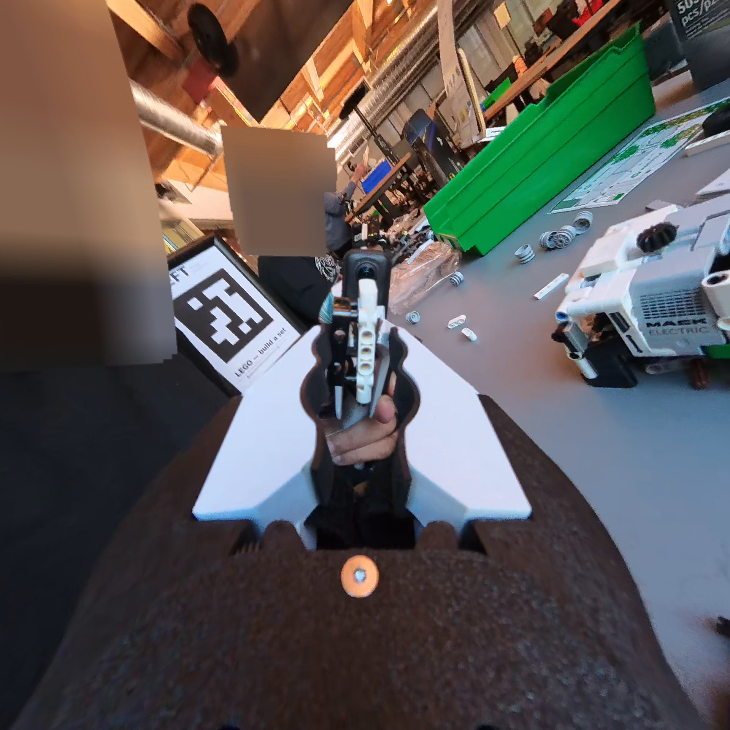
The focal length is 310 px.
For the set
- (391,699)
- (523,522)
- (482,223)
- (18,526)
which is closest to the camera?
(391,699)

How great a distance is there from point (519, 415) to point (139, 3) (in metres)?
4.08

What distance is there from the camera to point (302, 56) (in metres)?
3.15

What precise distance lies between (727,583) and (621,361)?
3.90 inches

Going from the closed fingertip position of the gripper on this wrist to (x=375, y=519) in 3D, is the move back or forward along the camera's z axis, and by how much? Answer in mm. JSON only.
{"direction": "forward", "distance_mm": 77}

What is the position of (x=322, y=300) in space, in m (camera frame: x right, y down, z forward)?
(-0.141, -0.216, 1.027)

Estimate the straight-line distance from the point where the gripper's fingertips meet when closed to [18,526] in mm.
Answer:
211

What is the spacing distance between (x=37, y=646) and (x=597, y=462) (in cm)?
27.7

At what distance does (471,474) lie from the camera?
0.231 ft

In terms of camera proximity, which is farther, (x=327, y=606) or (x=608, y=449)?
(x=608, y=449)

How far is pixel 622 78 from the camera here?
37.7 centimetres

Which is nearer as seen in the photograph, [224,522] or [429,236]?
[224,522]

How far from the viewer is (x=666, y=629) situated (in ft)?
0.34

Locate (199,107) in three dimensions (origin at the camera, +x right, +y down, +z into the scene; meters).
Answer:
(-1.802, -2.800, 3.334)

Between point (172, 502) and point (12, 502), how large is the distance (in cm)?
19.2

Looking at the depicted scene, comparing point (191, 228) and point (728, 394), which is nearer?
point (728, 394)

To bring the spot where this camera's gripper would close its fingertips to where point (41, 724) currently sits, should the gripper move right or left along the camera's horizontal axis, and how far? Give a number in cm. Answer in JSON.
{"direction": "left", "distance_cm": 4.0}

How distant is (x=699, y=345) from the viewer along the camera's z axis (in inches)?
5.13

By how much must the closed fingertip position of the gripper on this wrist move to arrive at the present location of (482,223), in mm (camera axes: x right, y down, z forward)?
(176, -195, 303)

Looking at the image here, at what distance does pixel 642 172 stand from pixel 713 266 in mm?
290

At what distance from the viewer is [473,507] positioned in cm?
6.3

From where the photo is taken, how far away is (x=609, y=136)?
40.8 centimetres

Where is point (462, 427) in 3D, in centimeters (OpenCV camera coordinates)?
(2.6, 1.7, 8.3)

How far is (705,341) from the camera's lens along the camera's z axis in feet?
0.42

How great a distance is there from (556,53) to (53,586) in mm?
3920

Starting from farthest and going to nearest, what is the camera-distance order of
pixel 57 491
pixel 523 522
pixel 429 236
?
pixel 429 236 > pixel 57 491 > pixel 523 522

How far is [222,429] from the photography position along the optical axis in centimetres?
8.2
